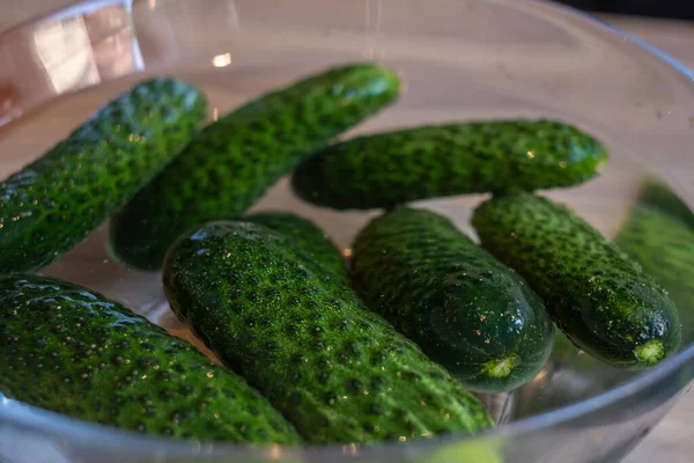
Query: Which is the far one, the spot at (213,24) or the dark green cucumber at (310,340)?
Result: The spot at (213,24)
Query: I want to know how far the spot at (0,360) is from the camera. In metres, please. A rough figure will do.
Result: Approx. 0.29 m
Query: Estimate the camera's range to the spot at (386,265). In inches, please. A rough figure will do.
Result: Approx. 13 in
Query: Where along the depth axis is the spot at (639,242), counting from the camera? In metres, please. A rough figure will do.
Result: Approx. 0.36 m
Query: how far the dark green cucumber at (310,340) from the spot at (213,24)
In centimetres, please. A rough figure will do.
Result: Approx. 18 cm
